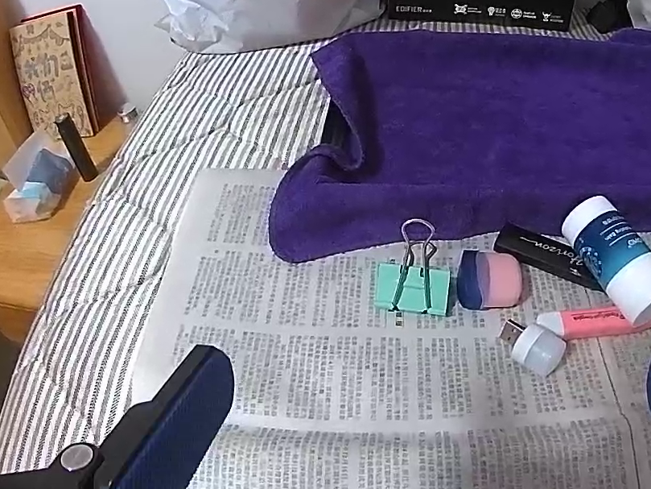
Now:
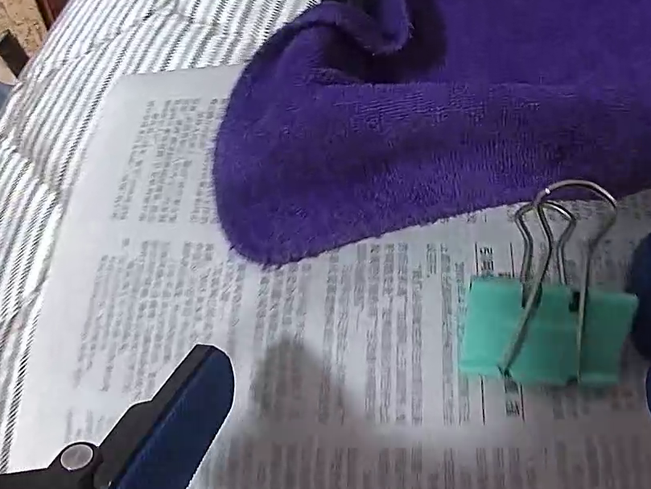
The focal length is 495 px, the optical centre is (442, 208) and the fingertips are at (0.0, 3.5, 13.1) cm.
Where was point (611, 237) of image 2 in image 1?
[452, 254]
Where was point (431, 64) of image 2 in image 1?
[375, 174]
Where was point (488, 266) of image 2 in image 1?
[392, 266]
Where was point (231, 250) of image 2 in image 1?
[274, 256]
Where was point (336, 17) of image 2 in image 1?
[328, 152]
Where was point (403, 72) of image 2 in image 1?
[360, 178]
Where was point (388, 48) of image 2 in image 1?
[352, 167]
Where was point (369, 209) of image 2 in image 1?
[342, 241]
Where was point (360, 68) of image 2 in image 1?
[339, 176]
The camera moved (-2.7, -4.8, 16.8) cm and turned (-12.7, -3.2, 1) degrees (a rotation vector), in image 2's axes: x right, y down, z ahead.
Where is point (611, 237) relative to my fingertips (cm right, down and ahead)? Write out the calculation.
Same point in image 1: (452, 254)
Lens distortion: small
With the camera's turn undone = (452, 254) rotated by (12.7, 3.2, -1) degrees = (480, 143)
Disparity in x = 480 - 611 = -131 px
Pixels from centre = 480 - 442 = 38 px
Depth = (focal length * move right - pixels from centre * move ahead) / disparity = (495 * (-2.7) - 38 * 16.8) / (-131) = (-1336.5 - 638.4) / (-131) = -1974.9 / (-131) = 15.1 cm
Right of the camera ~ 5.4 cm
Down from the camera ~ 0.9 cm
From the fingertips = (right, down, depth) - fingertips = (5.4, 0.9, 15.1) - (0.0, 3.5, 13.1) = (5.4, -2.6, 2.0) cm
Between the fingers? no
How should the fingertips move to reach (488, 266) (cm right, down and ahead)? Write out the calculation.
Same point in image 1: (392, 266)
Lens distortion: small
With the camera's turn undone = (392, 266) rotated by (12.7, 3.2, -1) degrees = (420, 156)
Disparity in y = 156 - 266 = -110 px
Pixels from centre = 156 - 208 = -52 px
Depth = (focal length * move down - pixels from centre * move ahead) / disparity = (495 * (-4.8) - (-52) * 16.8) / (-110) = (-2376 - (-873.6)) / (-110) = -1502.4 / (-110) = 13.7 cm
Right of the camera = (x - centre x) * depth / focal length = (488 - 442) * 13.7 / 495 = 1.3 cm
Down from the camera = (y - centre y) * depth / focal length = (266 - 208) * 13.7 / 495 = 1.6 cm
From the fingertips = (right, down, depth) - fingertips = (1.3, 1.6, 13.7) - (0.0, 3.5, 13.1) = (1.3, -1.9, 0.6) cm
Between the fingers? maybe
